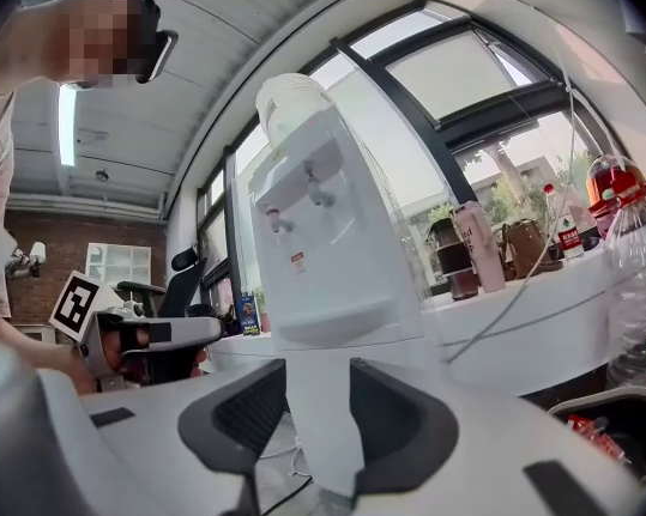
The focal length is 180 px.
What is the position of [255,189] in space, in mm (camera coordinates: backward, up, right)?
(-410, 167, -160)

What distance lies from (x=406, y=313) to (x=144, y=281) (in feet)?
10.95

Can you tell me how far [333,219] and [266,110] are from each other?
52.4 centimetres

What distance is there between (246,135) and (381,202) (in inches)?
88.21

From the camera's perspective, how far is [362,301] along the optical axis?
26.2cm

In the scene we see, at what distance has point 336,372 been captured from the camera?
26.1cm

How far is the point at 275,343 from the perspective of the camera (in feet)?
1.11

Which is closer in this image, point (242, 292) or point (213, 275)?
point (242, 292)

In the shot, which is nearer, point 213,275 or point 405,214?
point 405,214

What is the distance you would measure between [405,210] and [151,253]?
11.856 ft

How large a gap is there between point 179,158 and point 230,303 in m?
2.25

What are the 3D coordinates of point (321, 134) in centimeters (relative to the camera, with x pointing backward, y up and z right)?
(-30.0, 22.7, 0.0)

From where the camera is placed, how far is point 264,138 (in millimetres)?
1569

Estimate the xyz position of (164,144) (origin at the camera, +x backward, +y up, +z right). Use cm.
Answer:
(-169.6, 155.9, -205.8)

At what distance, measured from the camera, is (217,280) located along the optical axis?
6.064 ft

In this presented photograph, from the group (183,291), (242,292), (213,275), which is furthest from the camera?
(213,275)

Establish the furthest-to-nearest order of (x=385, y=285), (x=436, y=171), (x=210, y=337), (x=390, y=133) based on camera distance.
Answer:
(x=390, y=133) → (x=436, y=171) → (x=385, y=285) → (x=210, y=337)

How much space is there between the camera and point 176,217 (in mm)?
2167

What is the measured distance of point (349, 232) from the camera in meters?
0.29

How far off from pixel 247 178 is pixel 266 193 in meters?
1.55

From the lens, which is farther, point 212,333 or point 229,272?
point 229,272

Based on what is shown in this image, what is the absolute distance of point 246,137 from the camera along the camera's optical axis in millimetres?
1784

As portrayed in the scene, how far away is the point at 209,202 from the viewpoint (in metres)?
2.27
